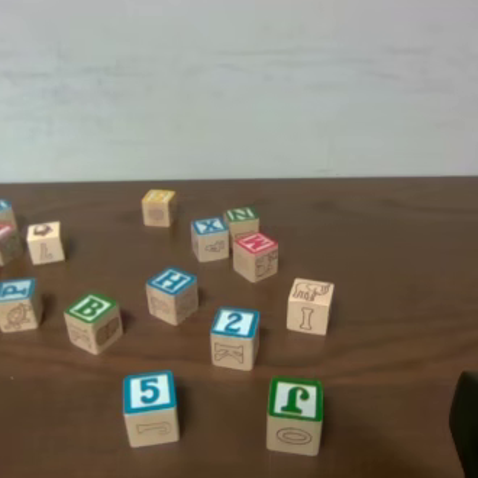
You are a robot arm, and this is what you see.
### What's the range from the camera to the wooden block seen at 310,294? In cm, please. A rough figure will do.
35 cm

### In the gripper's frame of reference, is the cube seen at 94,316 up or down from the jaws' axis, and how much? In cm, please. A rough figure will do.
11 cm down

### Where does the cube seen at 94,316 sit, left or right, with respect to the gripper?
left

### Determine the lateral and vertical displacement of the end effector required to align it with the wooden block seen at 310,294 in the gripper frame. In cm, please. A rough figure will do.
8 cm to the right / 10 cm down

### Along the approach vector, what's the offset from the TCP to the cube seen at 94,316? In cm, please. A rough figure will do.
21 cm

